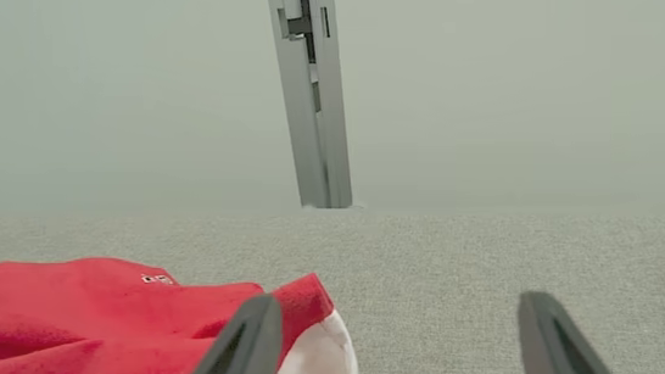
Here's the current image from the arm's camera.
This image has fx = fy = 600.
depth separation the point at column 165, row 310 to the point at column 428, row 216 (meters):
0.20
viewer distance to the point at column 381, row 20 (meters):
0.76
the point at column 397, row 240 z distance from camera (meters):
0.46
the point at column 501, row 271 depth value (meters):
0.40
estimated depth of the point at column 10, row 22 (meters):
0.86
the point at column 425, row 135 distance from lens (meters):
0.80
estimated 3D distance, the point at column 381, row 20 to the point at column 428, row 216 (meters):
0.34
